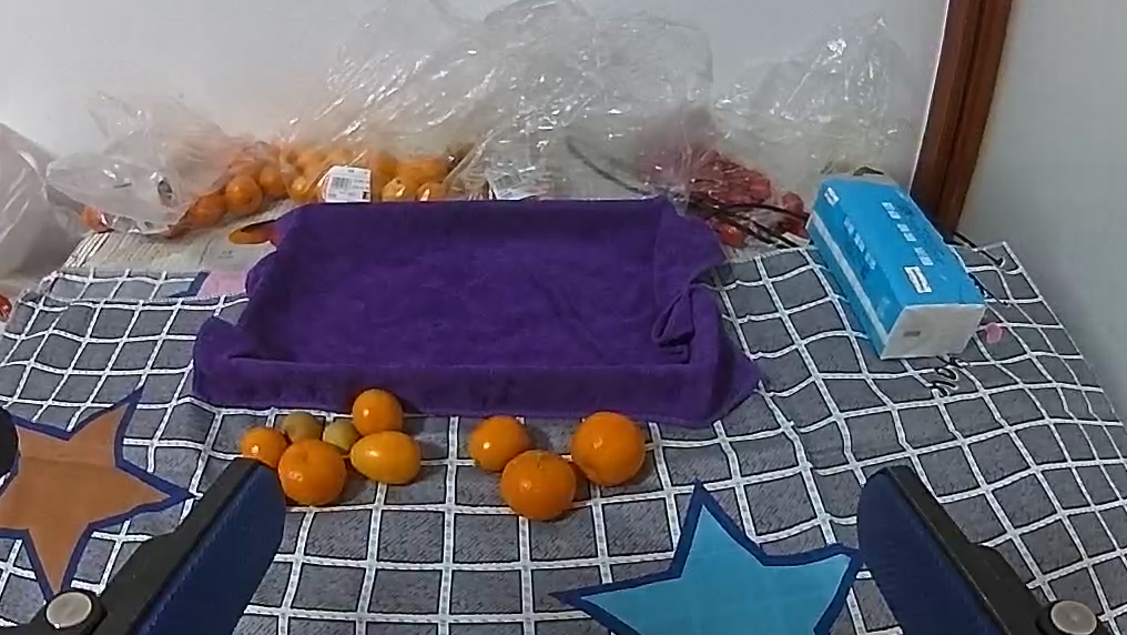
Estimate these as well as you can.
To fit around the orange seen at (536, 481), the fingers should spread 4.3 centimetres.
Seen from the camera, the orange seen at (536, 481) lies at a depth of 36.3 centimetres.
A straight line from the orange seen at (536, 481) to the blue tissue box seen at (905, 285) would be 28.9 centimetres long.
